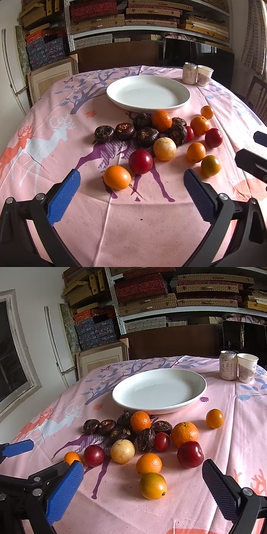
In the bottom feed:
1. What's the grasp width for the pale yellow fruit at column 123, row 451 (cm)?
4.0
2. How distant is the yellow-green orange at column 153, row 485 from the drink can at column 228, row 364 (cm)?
41.8
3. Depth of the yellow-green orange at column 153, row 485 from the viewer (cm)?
16.9
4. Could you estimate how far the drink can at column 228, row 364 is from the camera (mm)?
383
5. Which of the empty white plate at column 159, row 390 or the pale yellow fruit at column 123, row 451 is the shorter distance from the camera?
pale yellow fruit
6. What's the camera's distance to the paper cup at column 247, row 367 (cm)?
34.1
